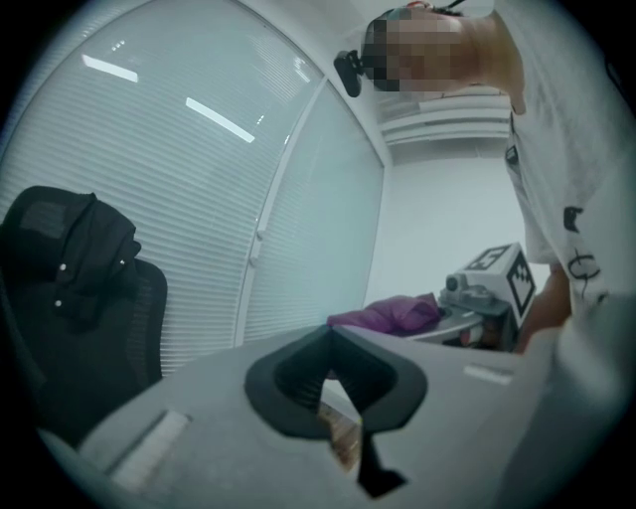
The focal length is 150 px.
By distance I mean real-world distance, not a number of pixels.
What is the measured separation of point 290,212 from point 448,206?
61.38 inches

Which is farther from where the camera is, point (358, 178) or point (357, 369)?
point (358, 178)

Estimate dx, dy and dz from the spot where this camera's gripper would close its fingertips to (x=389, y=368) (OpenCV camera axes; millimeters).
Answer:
(21, -3, -56)

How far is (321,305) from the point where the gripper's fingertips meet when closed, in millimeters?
841

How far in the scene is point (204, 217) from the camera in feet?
1.36

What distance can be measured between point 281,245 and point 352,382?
24.77 inches

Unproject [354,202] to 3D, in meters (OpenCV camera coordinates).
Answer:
(0.238, -0.385, 1.083)

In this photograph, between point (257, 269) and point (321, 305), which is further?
point (321, 305)

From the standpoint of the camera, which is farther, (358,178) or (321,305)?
(358,178)

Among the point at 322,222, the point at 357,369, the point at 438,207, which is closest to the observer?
the point at 357,369

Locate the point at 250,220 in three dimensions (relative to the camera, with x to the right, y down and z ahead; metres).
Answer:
(-0.279, -0.129, 0.544)

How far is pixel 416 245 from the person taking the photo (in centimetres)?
131.3

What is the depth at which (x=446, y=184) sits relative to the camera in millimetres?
1280

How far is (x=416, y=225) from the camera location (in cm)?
136.2

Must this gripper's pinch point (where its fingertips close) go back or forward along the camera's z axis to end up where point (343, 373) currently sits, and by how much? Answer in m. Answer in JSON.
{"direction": "back", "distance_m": 0.023}

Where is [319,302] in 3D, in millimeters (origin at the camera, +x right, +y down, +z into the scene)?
(-19, 301, 885)

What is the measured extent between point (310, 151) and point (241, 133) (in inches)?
14.97

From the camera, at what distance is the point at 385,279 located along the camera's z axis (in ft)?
4.51

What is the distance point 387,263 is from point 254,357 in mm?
1505

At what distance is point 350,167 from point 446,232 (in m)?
1.08

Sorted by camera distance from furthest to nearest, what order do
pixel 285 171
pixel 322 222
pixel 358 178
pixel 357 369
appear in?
pixel 358 178 > pixel 322 222 > pixel 285 171 > pixel 357 369

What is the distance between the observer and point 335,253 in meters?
0.96

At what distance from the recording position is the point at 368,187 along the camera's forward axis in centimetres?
123.7

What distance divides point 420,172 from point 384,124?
70.7 cm

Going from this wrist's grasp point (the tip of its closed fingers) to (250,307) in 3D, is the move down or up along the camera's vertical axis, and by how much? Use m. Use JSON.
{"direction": "down", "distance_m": 0.172}

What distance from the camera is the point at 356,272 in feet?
3.92

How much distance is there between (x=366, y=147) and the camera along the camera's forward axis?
1.18m
